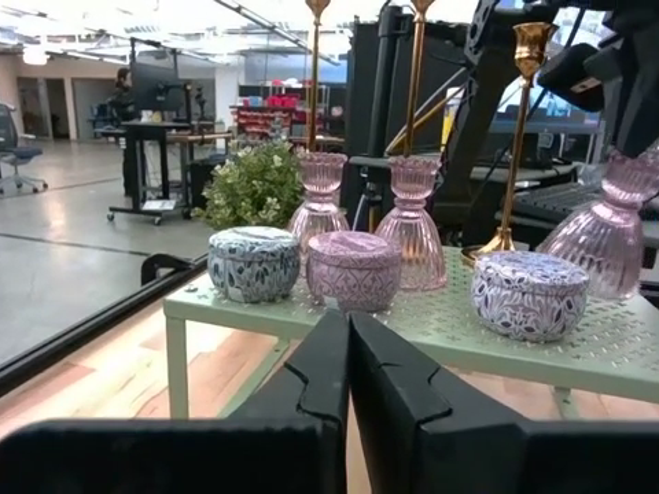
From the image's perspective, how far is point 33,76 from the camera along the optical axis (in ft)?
13.907

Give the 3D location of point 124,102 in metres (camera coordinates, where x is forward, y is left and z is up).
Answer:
(3.696, 1.748, 1.231)

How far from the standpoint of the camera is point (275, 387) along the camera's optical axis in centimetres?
6.7

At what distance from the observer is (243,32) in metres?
3.742

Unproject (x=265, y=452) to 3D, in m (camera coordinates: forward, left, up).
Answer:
(0.035, 0.005, -0.016)

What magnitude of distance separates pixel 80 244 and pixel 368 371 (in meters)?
3.475

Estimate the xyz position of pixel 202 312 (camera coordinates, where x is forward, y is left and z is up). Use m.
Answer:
(0.311, 0.090, -0.046)

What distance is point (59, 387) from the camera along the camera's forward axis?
0.409m

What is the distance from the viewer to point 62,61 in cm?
418.3

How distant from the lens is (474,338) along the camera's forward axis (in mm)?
295

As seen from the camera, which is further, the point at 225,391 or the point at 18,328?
the point at 18,328

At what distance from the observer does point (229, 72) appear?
3871 millimetres

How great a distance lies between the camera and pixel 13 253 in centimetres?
299.3

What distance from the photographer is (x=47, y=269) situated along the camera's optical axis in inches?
108.49

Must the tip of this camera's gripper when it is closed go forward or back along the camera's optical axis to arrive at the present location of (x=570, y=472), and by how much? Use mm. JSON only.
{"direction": "back", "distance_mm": 73}

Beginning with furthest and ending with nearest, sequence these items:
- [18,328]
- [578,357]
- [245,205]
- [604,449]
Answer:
[18,328] > [245,205] > [578,357] > [604,449]

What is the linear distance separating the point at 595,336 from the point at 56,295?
108.77 inches

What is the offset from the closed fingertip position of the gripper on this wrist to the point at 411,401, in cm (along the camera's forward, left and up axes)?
(-4.6, -0.7, -0.2)

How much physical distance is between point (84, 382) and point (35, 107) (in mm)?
5017

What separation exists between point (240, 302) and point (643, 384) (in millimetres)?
252

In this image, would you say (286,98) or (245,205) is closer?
(245,205)

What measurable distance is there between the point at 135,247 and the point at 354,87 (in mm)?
2233

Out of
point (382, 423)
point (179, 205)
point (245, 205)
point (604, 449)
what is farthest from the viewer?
point (179, 205)

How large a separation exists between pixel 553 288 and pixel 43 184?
16.393 ft

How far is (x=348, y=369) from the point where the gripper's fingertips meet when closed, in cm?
3.4

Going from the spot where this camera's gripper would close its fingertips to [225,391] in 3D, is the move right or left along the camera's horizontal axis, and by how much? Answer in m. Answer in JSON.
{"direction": "left", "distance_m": 0.104}

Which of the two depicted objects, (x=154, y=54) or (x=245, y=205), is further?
(x=154, y=54)
